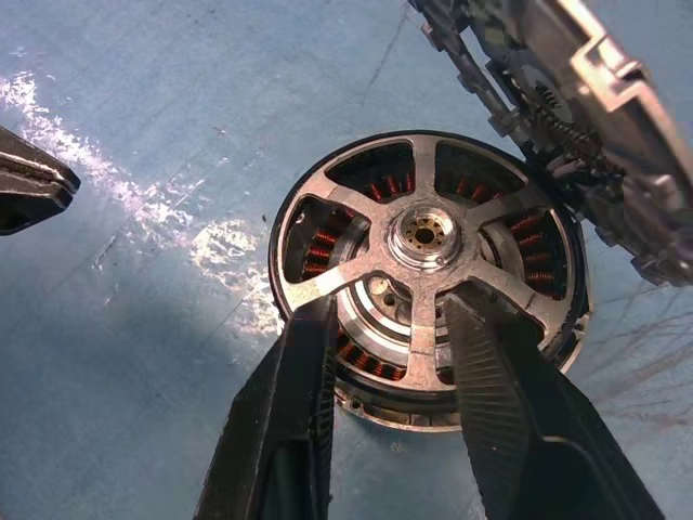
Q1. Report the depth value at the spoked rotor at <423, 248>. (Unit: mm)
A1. About 101 mm.

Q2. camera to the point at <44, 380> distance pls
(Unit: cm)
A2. About 16.8 cm.

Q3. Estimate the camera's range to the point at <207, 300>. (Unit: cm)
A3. About 17.2 cm.

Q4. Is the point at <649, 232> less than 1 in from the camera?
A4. Nope.

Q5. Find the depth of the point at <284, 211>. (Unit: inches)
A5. About 4.5 in.

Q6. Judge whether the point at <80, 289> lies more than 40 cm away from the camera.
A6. Nope.

